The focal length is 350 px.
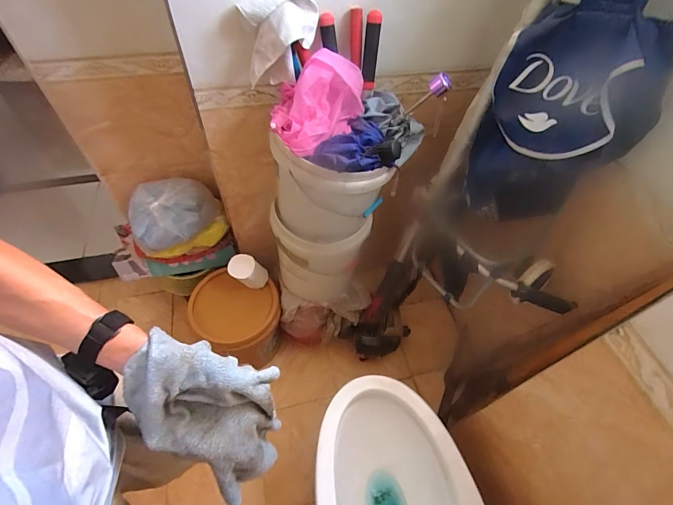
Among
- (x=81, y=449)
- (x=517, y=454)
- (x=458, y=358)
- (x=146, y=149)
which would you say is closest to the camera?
(x=81, y=449)

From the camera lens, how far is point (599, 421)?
1.845 ft

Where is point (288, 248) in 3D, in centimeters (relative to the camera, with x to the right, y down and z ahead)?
(-13.3, -1.2, 95.9)

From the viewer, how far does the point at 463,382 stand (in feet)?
4.248

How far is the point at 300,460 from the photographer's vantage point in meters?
1.190

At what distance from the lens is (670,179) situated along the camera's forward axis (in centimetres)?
61.6

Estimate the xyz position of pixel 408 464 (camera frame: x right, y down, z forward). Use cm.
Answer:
(19.5, 57.6, 93.8)

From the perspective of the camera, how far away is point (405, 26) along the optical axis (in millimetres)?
950

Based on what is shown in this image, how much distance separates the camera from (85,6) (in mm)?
772

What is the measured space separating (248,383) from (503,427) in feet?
2.326

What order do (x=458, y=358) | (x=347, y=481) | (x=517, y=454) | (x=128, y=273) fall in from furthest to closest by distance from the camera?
(x=458, y=358) → (x=128, y=273) → (x=347, y=481) → (x=517, y=454)

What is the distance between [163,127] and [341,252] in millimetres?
670

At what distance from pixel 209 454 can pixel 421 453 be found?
0.698 metres

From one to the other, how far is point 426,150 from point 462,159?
0.286 m

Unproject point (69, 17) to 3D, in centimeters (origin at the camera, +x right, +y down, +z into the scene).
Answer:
(-60.5, -53.3, 78.3)

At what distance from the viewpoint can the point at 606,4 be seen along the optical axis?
0.548 m

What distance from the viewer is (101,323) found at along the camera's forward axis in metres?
0.392

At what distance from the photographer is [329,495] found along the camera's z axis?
2.840ft

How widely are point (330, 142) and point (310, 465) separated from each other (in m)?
1.070

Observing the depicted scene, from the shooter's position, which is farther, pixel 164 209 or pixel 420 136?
pixel 164 209

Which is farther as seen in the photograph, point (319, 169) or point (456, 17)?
point (456, 17)

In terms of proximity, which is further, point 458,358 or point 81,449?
point 458,358

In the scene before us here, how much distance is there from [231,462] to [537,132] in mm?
755
